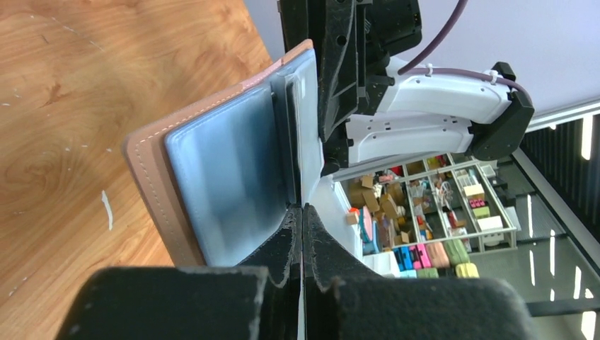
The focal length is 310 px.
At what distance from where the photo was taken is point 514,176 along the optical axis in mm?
4564

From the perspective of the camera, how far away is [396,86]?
1.271ft

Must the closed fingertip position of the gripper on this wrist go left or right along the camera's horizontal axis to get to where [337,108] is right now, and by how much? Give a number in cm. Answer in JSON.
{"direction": "right", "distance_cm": 2.8}

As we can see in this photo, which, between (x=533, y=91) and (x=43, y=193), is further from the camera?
(x=533, y=91)

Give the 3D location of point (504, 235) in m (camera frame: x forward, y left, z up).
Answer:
(4.151, -2.720, -0.855)

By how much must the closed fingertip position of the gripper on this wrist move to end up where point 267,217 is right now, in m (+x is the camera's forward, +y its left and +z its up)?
(0.008, 0.018, -0.005)

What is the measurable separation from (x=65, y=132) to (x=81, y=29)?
10.6 centimetres

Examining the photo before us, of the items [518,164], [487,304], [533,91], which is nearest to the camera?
[487,304]

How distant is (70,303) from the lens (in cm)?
21.3

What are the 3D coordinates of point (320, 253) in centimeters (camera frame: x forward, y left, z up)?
(8.5, -0.4, -2.3)

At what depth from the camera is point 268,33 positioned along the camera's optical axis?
2.306ft

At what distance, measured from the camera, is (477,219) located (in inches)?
166.20

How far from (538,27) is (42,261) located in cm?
87.0

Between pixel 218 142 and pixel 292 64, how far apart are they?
0.076 metres

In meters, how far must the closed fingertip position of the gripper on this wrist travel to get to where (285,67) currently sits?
0.074

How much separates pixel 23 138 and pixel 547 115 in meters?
0.953

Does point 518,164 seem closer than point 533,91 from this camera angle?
No

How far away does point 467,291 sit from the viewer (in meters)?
0.033

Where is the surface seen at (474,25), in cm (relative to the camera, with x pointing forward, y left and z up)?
(64.0, -35.7, 31.3)

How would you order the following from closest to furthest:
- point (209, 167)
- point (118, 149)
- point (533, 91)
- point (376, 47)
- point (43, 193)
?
point (209, 167) < point (43, 193) < point (118, 149) < point (376, 47) < point (533, 91)

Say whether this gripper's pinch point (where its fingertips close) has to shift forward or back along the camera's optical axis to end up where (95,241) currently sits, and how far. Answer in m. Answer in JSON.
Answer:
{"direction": "forward", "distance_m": 0.091}

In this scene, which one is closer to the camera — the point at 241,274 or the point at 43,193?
the point at 241,274

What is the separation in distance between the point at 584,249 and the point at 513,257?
2.550ft

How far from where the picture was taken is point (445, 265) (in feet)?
13.096

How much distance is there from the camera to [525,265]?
408.2cm

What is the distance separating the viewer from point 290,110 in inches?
5.86

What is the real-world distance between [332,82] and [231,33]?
1.309 ft
